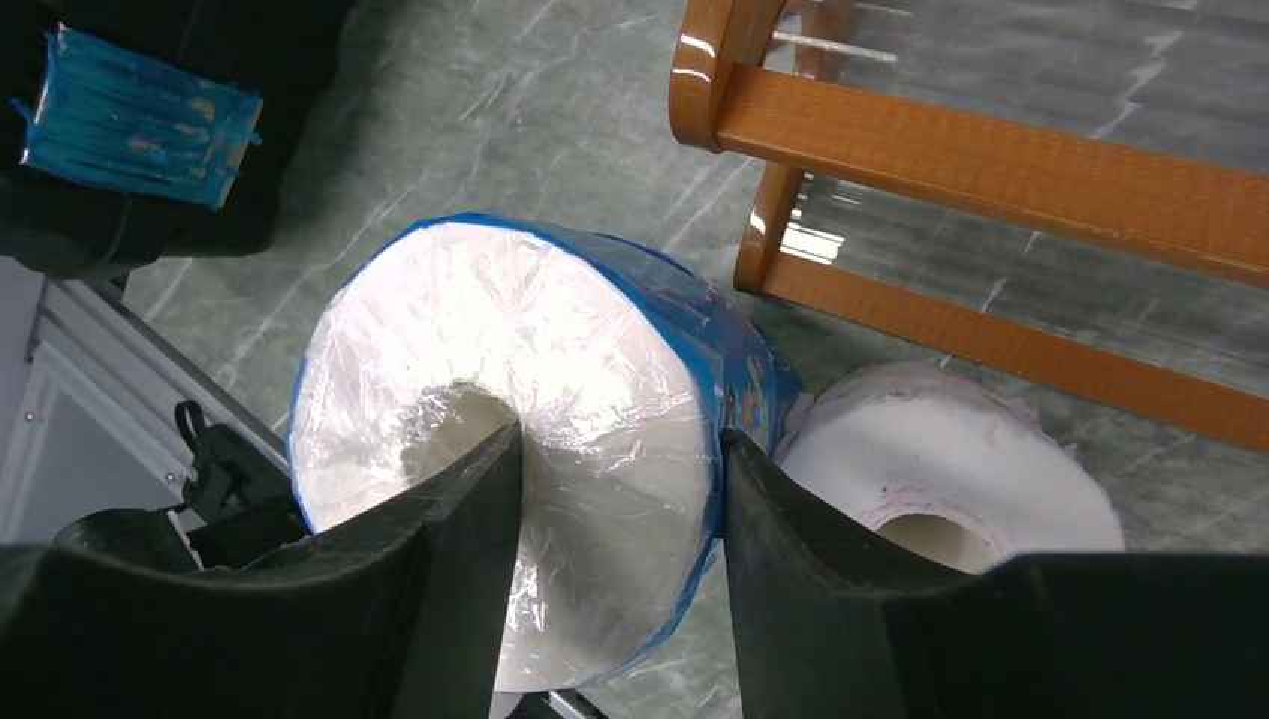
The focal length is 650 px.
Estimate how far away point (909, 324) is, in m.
0.281
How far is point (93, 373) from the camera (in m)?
0.504
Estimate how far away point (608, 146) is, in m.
0.345
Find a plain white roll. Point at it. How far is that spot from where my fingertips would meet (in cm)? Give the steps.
Where the fingertips would meet: pixel (621, 438), depth ≈ 14.9 cm
Plain white roll: pixel (478, 330), depth ≈ 14.3 cm
Ahead = object depth − fingertip depth = 14.3 − 14.9 = -0.6 cm
Right of the fingertips ≈ -3.1 cm
Down from the fingertips ≈ -2.4 cm
Total distance = √(ahead² + right² + down²) = √((-0.6)² + (-3.1)² + (-2.4)²) = 4.0 cm
